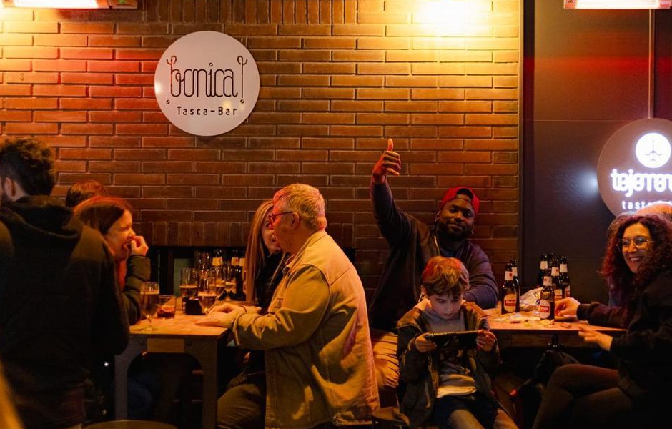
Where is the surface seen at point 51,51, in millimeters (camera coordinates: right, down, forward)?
(-2111, -1205, 6799)

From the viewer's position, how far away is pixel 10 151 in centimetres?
351

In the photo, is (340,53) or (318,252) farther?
(340,53)

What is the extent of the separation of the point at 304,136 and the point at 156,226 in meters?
1.28

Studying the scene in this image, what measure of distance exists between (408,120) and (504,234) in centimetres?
109

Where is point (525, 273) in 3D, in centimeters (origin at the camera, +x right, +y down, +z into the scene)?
(139, 43, 679)

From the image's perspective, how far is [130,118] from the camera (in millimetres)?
6807

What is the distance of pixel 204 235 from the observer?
268 inches

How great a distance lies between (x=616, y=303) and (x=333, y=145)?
228cm

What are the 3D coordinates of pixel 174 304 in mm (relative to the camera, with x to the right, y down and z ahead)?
(-988, 550, 5641)

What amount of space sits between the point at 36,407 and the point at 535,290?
12.6 feet

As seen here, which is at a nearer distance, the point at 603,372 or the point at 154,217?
the point at 603,372

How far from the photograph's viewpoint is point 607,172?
6806 millimetres

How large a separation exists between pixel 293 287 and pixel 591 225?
9.46ft

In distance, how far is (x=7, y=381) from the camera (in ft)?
10.9

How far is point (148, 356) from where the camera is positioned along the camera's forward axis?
5.60m

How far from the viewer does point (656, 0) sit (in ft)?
21.0

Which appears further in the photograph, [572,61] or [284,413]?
[572,61]

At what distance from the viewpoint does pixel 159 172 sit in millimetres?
6804

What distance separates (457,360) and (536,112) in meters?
2.57

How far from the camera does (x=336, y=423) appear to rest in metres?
4.82
